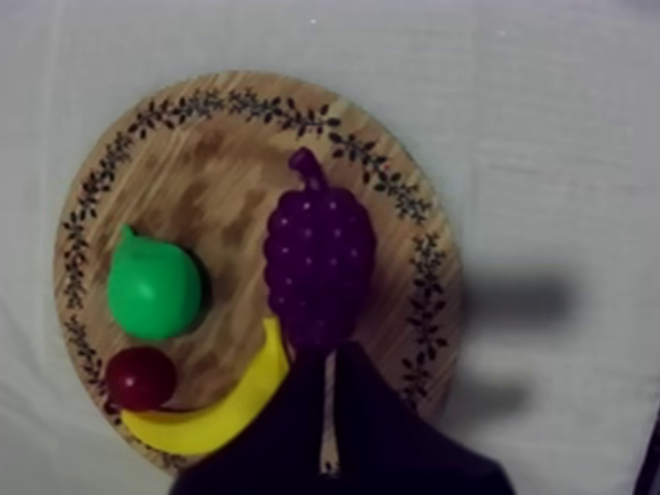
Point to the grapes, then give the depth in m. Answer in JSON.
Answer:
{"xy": [319, 263], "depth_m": 0.295}

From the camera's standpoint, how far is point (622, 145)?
29.7 cm

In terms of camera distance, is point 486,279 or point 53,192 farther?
point 53,192

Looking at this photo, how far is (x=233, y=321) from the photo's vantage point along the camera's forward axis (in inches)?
14.48

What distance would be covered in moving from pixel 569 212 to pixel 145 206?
30.6cm

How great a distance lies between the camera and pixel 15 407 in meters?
0.43

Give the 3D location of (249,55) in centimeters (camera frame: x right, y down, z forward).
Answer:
(-5.7, -13.9, 34.7)

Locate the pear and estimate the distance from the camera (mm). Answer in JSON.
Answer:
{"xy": [153, 283], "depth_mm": 316}

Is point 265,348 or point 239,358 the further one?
point 239,358

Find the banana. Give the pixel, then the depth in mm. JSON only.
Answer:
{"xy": [221, 415], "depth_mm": 337}

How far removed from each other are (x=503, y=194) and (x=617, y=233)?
8.5 centimetres

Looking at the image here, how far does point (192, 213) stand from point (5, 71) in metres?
0.26

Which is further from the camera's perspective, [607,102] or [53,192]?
[53,192]

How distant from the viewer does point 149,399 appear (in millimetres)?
351

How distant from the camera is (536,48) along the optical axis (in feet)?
1.00

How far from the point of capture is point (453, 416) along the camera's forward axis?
13.28 inches

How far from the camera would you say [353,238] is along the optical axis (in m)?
0.29

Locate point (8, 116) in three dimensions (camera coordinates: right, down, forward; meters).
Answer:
(-0.305, -0.126, 0.404)

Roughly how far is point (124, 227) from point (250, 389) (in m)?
0.16

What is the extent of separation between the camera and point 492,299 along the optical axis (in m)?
0.33
